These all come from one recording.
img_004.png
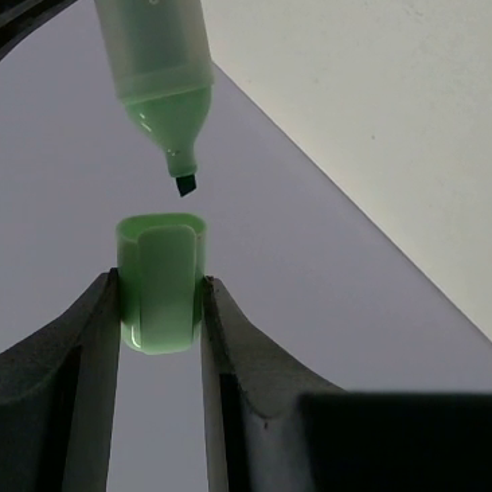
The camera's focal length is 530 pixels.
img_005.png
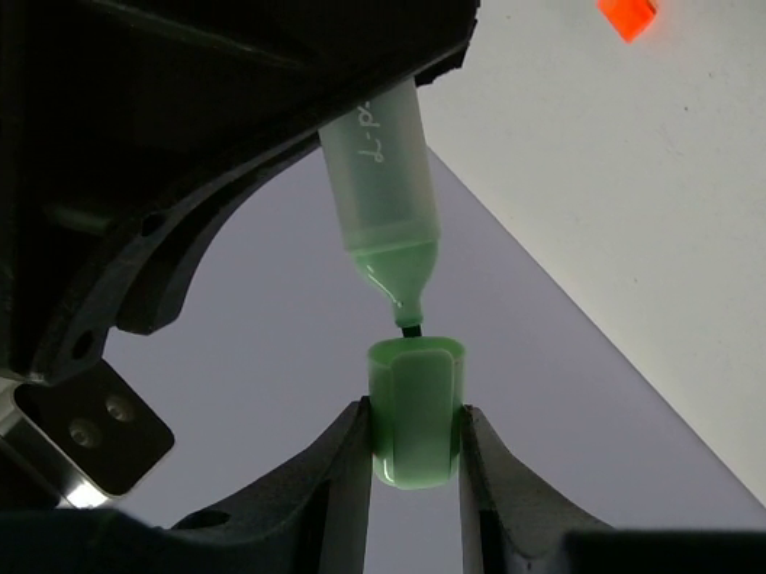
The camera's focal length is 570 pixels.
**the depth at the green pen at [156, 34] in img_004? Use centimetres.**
11.6

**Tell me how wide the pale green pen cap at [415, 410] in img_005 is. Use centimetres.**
2.1

